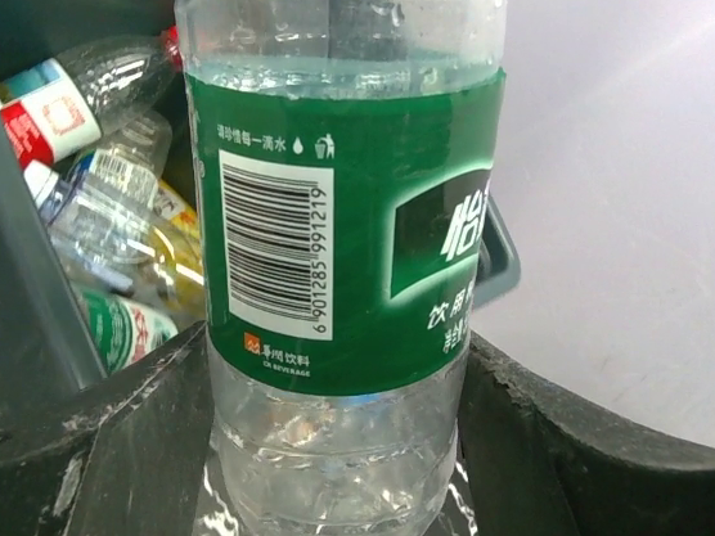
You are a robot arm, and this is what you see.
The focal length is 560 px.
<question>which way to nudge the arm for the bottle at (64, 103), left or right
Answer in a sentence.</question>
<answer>Relative to the end effector, the bottle at (64, 103) falls on the left.</answer>
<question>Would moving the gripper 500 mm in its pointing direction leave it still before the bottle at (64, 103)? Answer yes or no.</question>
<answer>No</answer>
